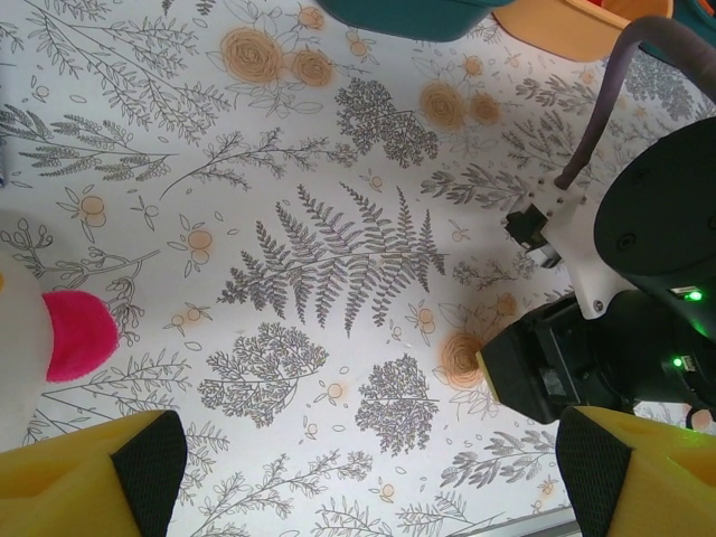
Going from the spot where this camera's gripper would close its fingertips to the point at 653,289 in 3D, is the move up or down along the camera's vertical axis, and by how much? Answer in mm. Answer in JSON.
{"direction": "up", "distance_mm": 28}

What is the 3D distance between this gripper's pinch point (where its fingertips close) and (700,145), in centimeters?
13.3

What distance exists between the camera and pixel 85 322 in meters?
0.19

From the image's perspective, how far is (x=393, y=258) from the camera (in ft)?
0.99

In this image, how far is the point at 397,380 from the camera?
0.29m

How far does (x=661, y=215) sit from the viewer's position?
135 mm

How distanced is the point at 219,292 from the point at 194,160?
0.08 meters

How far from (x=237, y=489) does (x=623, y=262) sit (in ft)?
0.72

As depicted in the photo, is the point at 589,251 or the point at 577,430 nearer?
the point at 577,430

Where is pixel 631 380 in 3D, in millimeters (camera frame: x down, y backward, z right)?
(54, -209, 130)

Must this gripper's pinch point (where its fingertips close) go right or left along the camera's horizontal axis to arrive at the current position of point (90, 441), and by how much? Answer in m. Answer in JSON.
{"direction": "left", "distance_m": 0.049}

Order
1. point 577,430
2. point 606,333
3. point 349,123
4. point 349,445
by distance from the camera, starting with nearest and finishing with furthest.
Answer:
point 577,430, point 606,333, point 349,445, point 349,123

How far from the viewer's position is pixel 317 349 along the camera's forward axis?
270mm

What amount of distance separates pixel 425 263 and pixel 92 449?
0.26 metres

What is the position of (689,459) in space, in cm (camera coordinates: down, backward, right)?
(3.0, -6.9, 5.2)

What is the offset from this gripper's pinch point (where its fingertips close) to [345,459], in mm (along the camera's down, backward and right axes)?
(82, -172, -12)

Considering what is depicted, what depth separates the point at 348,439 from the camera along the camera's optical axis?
268 mm

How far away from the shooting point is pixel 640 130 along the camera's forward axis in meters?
0.44

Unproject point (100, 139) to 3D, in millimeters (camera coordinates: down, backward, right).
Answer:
(-73, -242, -146)

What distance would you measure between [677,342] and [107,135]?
30.4 centimetres

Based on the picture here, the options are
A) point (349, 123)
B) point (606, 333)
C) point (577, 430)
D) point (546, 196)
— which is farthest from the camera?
point (349, 123)

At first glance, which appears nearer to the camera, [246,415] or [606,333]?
[606,333]

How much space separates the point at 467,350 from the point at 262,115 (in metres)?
0.21

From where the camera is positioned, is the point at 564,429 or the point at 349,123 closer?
the point at 564,429

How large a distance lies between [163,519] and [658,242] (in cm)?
15.0

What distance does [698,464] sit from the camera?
0.228 ft

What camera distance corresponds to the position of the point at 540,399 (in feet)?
0.78
